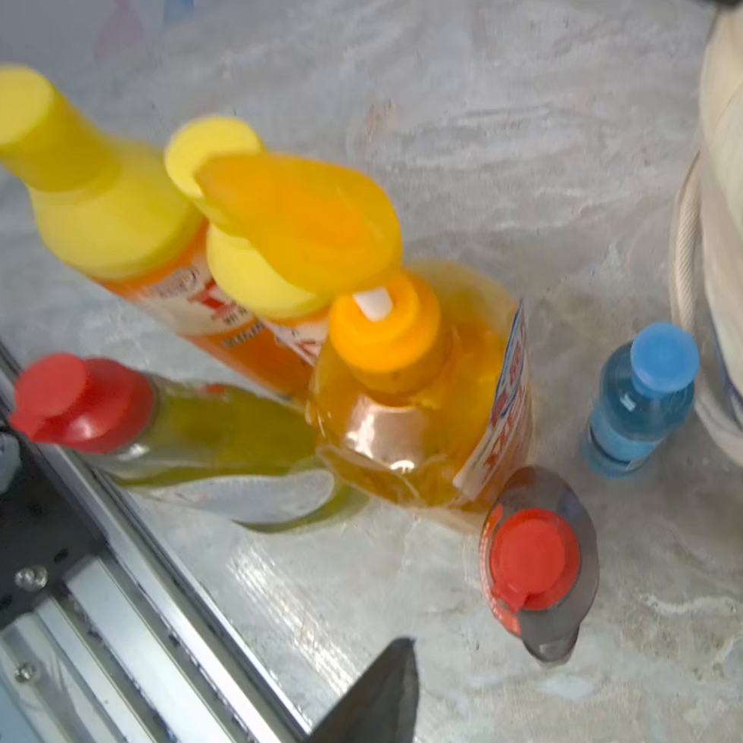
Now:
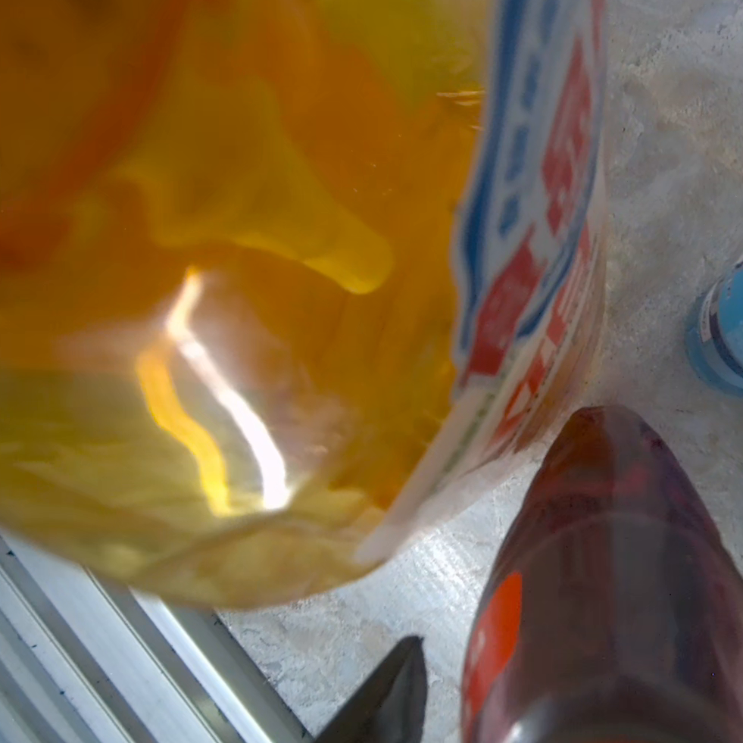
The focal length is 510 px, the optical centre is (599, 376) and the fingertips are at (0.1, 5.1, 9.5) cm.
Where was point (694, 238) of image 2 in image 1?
[585, 387]
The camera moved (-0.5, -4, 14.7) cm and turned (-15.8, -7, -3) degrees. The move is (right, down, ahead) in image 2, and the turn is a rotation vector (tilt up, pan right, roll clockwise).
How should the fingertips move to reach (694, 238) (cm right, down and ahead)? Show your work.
In image 1: (585, 387)
Lens distortion: small
With the camera's turn undone = (585, 387) rotated by (15.8, 7, 3) degrees = (652, 244)
Parallax in x = 652 − 694 = -42 px
Pixels from centre = 652 − 599 = 53 px
Depth = (focal length × move right − pixels from centre × move ahead) / parallax = (510 × (-0.5) − 53 × 14.7) / (-42) = (-255 − 779.1) / (-42) = -1034.1 / (-42) = 24.6 cm
Right of the camera ≈ 4.6 cm
Down from the camera ≈ -6.2 cm
Offset = (right, down, depth) − fingertips = (4.6, -6.2, 24.6) − (0.1, 5.1, 9.5) = (4.5, -11.3, 15.1) cm
Between the fingers? no
